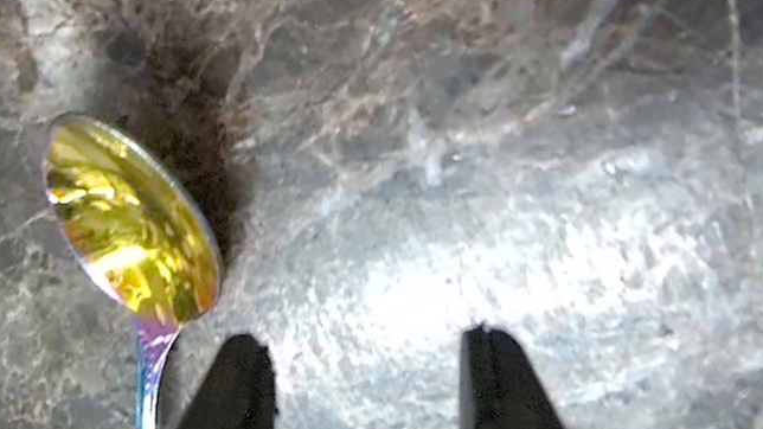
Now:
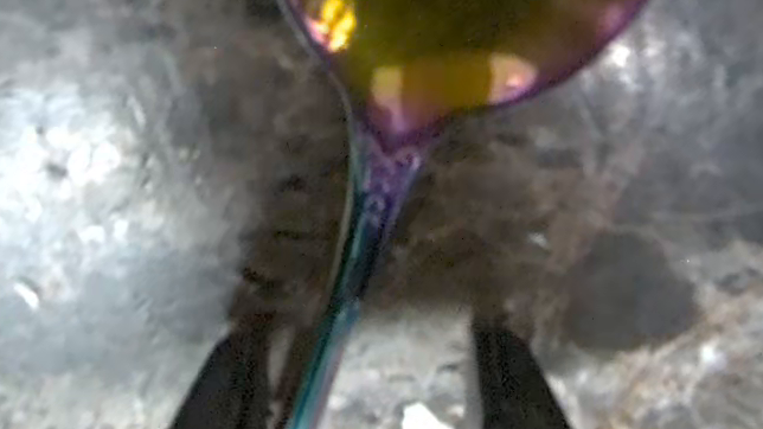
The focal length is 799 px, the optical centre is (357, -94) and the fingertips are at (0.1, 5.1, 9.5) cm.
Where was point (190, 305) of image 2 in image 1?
[100, 428]
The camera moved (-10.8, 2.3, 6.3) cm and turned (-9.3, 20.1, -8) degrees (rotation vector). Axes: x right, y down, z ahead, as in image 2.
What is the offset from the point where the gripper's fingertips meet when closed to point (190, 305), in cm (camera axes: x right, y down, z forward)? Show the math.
Match in image 1: (100, 428)
Lens distortion: small
Corrected for the turn = (100, 428) rotated by (9.3, -20.1, 8) degrees = (-296, 280)
Disparity in x = -296 − 190 = -486 px
Pixels from centre = -296 − 357 = -653 px
Depth = (focal length × move right − pixels from centre × move ahead) / disparity = (799 × (-10.8) − (-653) × 6.3) / (-486) = (-8629.2 − (-4113.9)) / (-486) = -4515.3 / (-486) = 9.3 cm
Right of the camera ≈ -1.9 cm
Down from the camera ≈ 4.3 cm
From the fingertips = (right, down, depth) − fingertips = (-1.9, 4.3, 9.3) − (0.1, 5.1, 9.5) = (-2.0, -0.8, -0.2) cm
Is that point where the fingertips would close? maybe
